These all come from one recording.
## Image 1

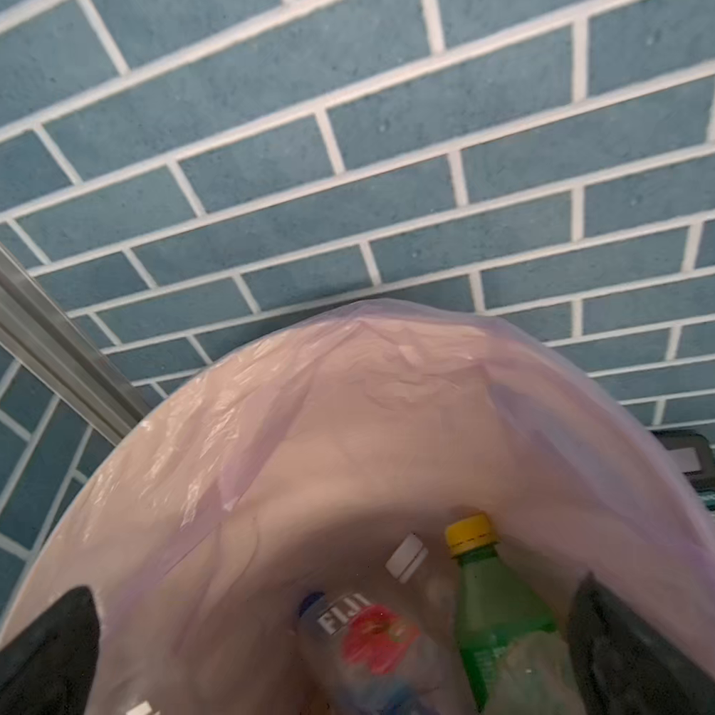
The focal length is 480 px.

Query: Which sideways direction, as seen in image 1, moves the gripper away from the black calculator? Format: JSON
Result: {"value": "left"}
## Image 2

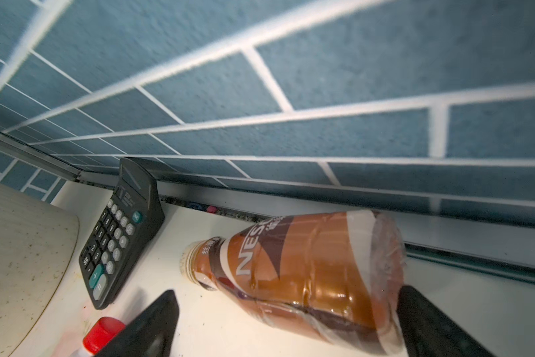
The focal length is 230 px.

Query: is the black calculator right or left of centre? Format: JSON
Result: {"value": "left"}
